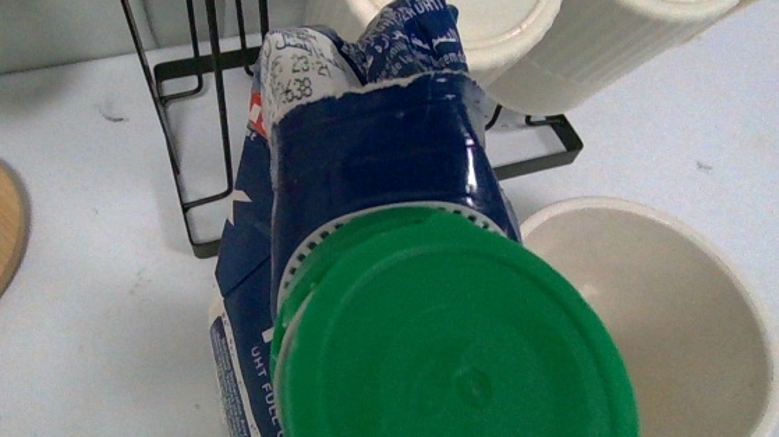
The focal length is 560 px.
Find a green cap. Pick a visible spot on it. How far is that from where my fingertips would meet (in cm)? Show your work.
Where the fingertips would meet: at (381, 317), depth: about 10.2 cm
Green cap: at (454, 390), depth: about 5.8 cm
Forward = object depth - fingertip depth = 5.8 - 10.2 = -4.4 cm
Right of the fingertips: about 0.4 cm
Down from the fingertips: about -0.2 cm
Total distance = sqrt(forward^2 + right^2 + down^2) = sqrt((-4.4)^2 + 0.4^2 + (-0.2)^2) = 4.4 cm
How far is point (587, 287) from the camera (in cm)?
24.2
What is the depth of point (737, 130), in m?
0.35
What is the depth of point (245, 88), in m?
0.34
